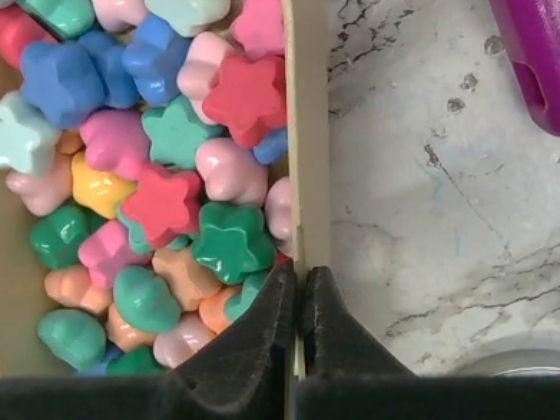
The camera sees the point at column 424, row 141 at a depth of 0.162 m.
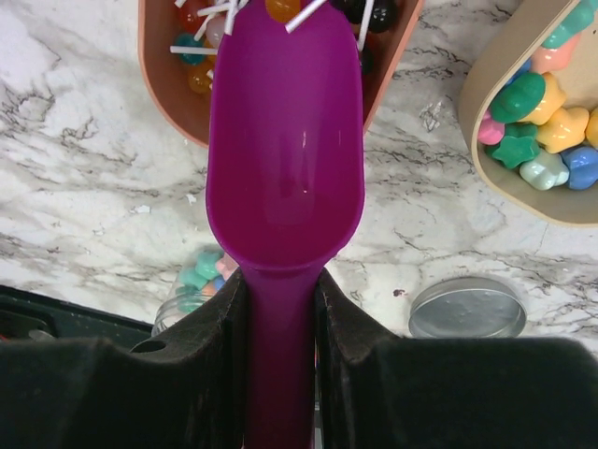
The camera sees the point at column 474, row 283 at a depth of 0.269 m.
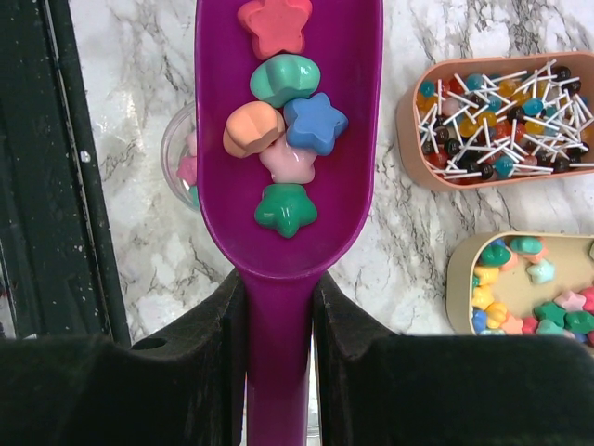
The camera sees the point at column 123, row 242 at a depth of 0.290 m.
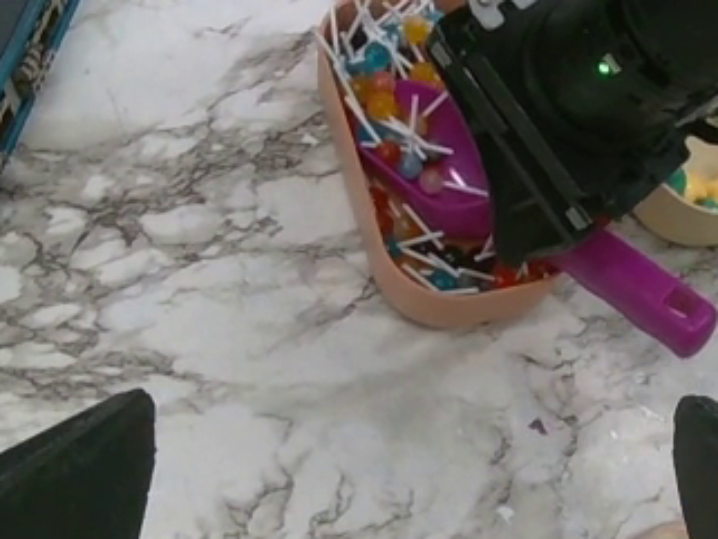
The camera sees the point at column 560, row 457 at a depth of 0.412 m.
